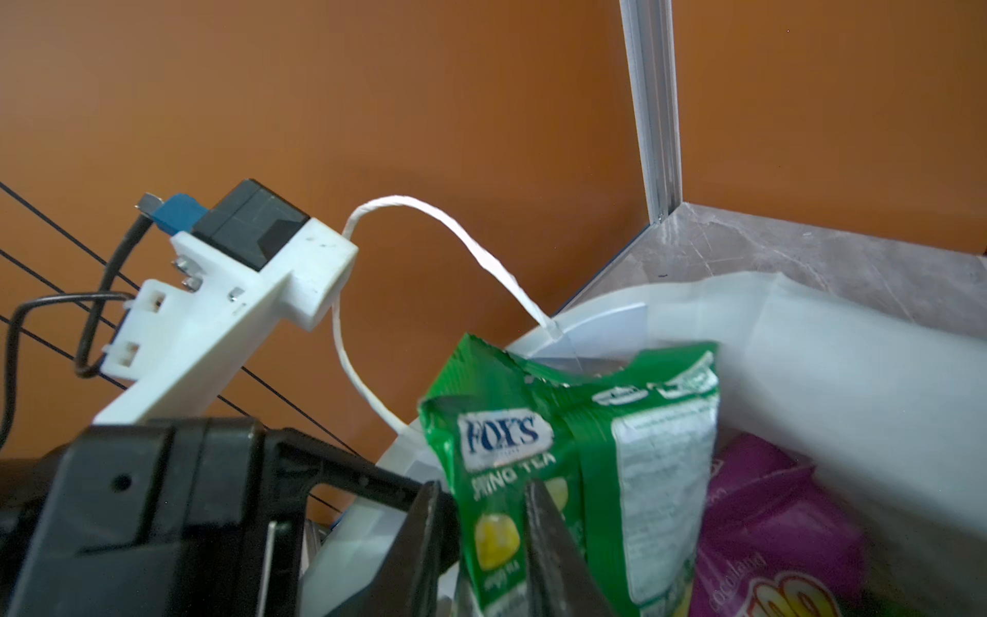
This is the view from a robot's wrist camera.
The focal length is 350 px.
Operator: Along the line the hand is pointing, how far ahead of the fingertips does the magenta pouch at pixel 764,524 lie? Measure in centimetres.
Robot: 4.7cm
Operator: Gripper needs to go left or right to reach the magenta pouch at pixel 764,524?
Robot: right
